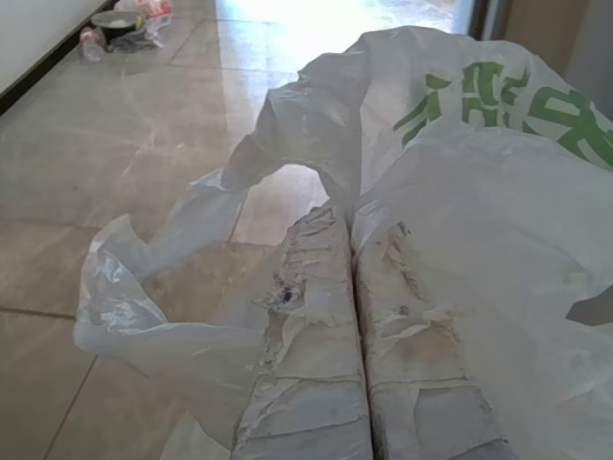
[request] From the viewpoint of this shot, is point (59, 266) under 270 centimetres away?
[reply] yep
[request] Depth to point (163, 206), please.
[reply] It's about 128 centimetres away.
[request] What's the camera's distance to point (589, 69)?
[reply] Close to 61 centimetres.
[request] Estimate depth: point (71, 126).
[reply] Around 154 centimetres.
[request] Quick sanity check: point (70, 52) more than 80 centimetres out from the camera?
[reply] yep
